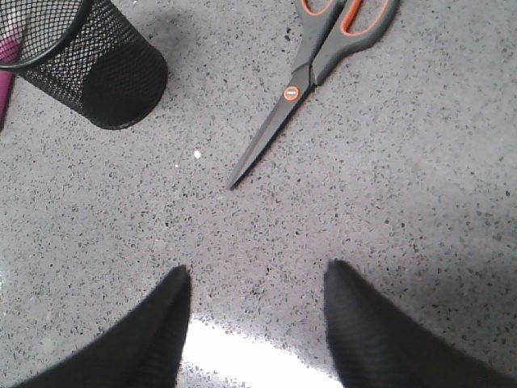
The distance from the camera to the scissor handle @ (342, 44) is 273 mm.
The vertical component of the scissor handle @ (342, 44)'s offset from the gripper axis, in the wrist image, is 66 mm up.
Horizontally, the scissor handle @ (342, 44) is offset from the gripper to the right.
